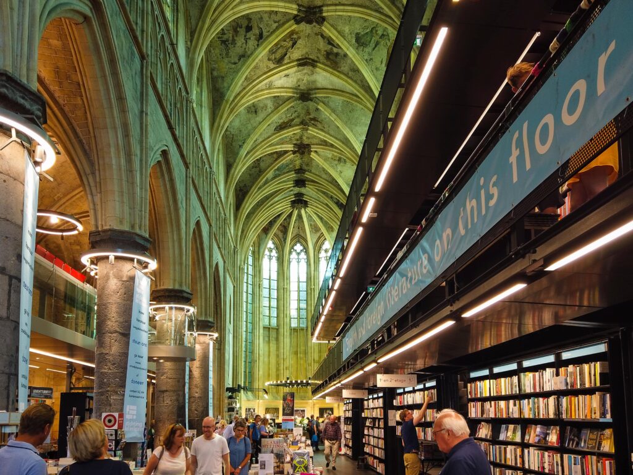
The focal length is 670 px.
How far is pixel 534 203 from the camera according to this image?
3912 millimetres

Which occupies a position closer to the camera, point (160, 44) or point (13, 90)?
point (13, 90)

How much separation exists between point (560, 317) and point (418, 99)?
309cm

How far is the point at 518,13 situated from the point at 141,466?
8.04 metres

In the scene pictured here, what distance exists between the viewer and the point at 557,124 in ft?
11.7

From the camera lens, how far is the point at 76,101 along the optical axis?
1259 cm

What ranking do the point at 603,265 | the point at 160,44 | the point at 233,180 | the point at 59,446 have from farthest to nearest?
the point at 233,180 > the point at 160,44 > the point at 59,446 > the point at 603,265

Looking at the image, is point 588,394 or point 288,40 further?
point 288,40

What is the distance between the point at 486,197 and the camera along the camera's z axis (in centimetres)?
477

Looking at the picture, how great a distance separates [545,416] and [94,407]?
684 cm

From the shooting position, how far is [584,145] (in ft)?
10.6

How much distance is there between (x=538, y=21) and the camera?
7.03 metres

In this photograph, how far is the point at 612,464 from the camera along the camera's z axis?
6551 millimetres

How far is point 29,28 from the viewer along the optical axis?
7105 mm

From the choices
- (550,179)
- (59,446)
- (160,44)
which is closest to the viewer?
(550,179)

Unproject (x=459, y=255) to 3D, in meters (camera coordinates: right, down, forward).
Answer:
(1.15, 0.14, 5.42)

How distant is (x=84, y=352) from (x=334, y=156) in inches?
915

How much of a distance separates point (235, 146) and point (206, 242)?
9479mm

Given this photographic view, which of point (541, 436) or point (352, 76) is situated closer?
point (541, 436)

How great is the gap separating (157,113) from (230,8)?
28.6 ft

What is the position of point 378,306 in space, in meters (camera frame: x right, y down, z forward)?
(0.92, 1.03, 10.06)

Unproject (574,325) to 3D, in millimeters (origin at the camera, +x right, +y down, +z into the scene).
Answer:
(2562, 874, 6688)

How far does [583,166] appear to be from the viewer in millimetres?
3320
